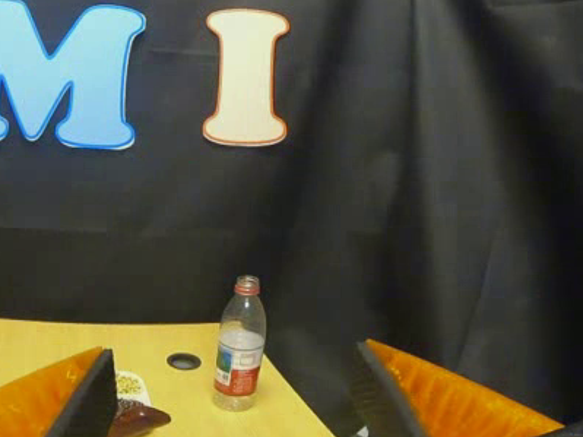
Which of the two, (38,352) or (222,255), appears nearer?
(38,352)

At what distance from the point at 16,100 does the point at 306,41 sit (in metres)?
0.555

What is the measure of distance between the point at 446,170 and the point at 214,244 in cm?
44.2

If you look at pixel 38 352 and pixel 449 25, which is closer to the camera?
pixel 38 352

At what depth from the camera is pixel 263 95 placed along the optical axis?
0.833m

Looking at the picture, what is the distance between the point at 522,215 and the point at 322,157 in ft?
1.284

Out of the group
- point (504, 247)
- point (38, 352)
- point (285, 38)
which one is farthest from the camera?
point (285, 38)

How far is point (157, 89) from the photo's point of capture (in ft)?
2.510

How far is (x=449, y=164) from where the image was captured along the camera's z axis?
781 millimetres

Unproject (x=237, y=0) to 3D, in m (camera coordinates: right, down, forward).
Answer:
(-0.093, -0.459, 0.786)

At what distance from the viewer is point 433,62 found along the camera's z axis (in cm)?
81.3

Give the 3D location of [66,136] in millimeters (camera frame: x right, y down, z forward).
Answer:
(-383, -151, 722)

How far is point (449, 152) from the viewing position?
785mm

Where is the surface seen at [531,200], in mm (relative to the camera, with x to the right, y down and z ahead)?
(394, -18, 696)

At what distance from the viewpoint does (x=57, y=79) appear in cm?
69.6

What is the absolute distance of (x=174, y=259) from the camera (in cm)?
83.2

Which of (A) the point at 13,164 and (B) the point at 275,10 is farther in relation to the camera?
(B) the point at 275,10

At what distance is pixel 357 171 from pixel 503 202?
0.281 metres

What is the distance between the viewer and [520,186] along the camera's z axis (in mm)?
710

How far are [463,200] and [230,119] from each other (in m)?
0.445

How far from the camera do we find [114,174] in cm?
76.7

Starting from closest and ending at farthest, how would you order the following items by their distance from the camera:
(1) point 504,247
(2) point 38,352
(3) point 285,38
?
(2) point 38,352, (1) point 504,247, (3) point 285,38

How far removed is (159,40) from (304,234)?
0.488 m
